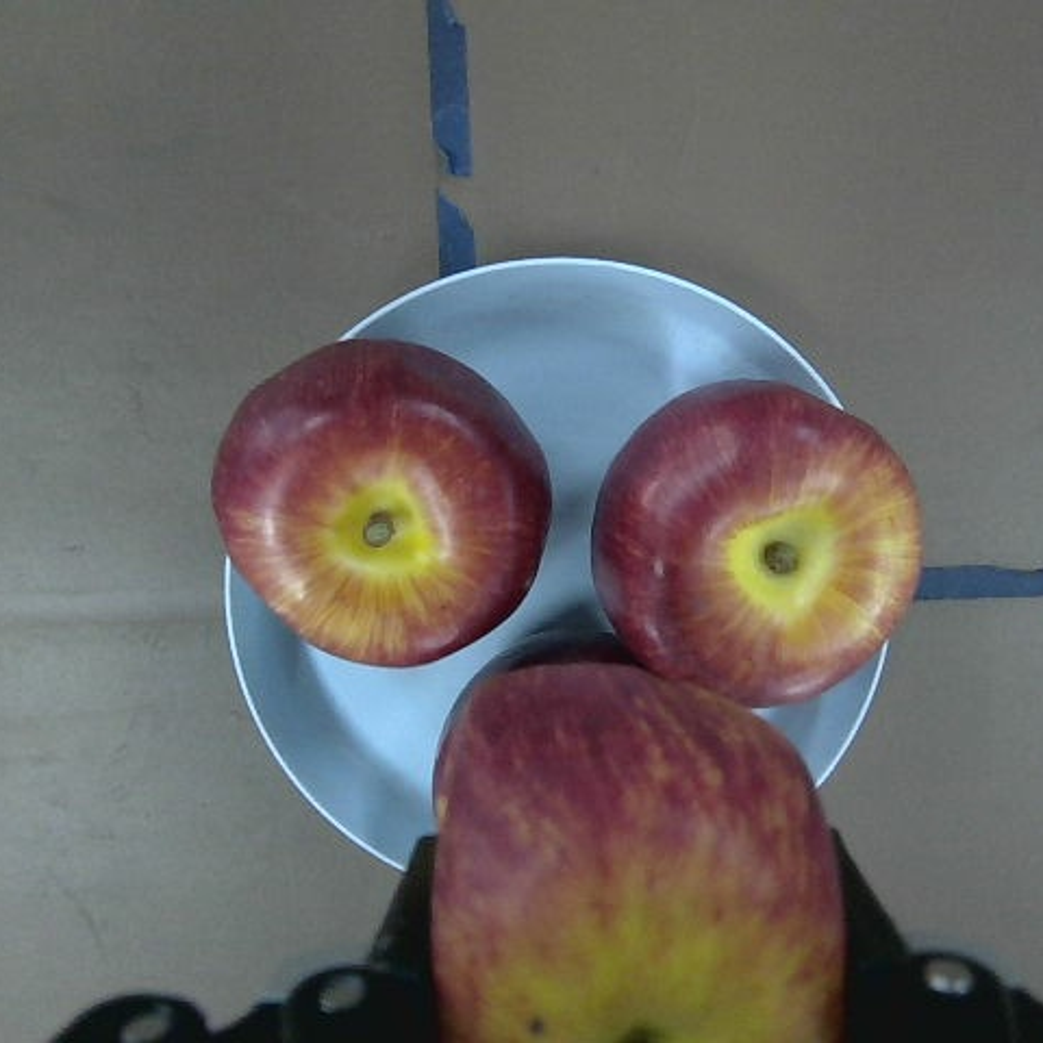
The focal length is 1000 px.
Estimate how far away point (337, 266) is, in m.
0.28
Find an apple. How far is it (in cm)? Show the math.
Position in the image: (381, 494)
Edges: (278, 373), (490, 627)
Apparent span = sqrt((490 - 278)^2 + (627 - 373)^2) = 331 px
Real span ≈ 7.4 cm
Depth = focal length * real span / apparent span = 1000 * 7.4 / 331 = 22.4 cm
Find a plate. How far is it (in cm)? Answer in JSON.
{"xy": [589, 342], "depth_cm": 27.2}
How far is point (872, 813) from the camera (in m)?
0.31
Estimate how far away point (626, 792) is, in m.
0.11
